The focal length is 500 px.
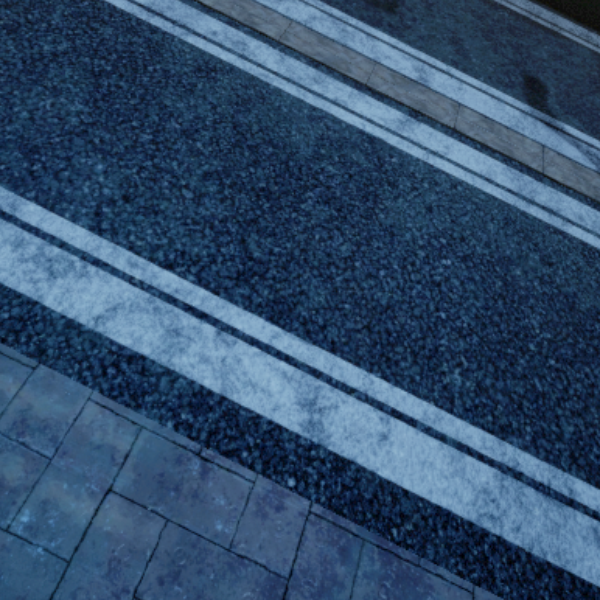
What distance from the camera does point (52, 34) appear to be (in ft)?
15.5

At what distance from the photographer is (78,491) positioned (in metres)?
3.20

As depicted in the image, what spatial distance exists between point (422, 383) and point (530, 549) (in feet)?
4.36

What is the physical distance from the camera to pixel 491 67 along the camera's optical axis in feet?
23.9

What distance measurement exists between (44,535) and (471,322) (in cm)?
377

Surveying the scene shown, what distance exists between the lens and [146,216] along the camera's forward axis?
13.7ft

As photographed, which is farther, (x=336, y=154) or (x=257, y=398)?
(x=336, y=154)

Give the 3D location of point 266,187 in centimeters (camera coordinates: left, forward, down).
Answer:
(34, 477, -113)

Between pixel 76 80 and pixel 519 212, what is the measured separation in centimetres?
508

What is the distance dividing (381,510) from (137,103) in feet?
13.7

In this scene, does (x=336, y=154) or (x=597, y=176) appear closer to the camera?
(x=336, y=154)

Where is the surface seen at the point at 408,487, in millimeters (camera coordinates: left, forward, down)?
(-769, 3954, 1323)

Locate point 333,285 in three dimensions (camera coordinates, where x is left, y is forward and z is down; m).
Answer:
(-0.29, 4.52, -0.16)

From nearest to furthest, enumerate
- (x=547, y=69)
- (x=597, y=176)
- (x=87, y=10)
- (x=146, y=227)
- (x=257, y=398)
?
(x=257, y=398) < (x=146, y=227) < (x=87, y=10) < (x=597, y=176) < (x=547, y=69)

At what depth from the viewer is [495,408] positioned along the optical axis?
4525 mm

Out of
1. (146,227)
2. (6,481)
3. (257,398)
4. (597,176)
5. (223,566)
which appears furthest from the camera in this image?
(597,176)

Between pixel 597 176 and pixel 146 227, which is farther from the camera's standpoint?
pixel 597 176

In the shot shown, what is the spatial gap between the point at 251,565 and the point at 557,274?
4.24 metres

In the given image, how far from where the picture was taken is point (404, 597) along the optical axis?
362 centimetres

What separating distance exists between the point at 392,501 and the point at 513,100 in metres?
5.85

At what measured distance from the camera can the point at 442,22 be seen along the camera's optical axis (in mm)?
7473

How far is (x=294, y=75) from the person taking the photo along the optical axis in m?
5.70

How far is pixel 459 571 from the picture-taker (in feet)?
12.5
